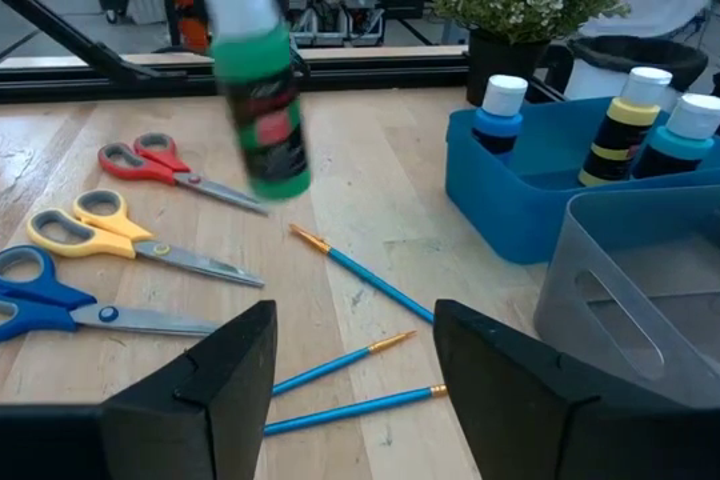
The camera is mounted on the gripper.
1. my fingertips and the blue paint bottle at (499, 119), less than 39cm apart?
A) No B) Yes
B) Yes
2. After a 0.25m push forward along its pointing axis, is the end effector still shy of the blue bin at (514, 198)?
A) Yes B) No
B) No
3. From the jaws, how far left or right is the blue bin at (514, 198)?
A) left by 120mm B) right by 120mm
B) right by 120mm
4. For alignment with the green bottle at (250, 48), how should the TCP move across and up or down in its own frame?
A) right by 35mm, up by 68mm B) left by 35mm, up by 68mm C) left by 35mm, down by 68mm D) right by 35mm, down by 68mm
B) left by 35mm, up by 68mm
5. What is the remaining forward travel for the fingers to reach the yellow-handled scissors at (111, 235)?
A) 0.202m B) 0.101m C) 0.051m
A) 0.202m
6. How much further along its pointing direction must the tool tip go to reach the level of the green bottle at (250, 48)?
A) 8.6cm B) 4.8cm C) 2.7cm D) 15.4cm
A) 8.6cm
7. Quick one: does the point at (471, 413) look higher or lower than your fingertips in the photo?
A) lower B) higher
A) lower
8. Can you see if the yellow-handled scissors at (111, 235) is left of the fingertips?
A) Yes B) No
A) Yes
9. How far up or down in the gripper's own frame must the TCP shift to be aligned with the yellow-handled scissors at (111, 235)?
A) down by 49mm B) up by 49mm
A) down by 49mm
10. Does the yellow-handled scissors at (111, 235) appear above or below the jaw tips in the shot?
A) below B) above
B) above
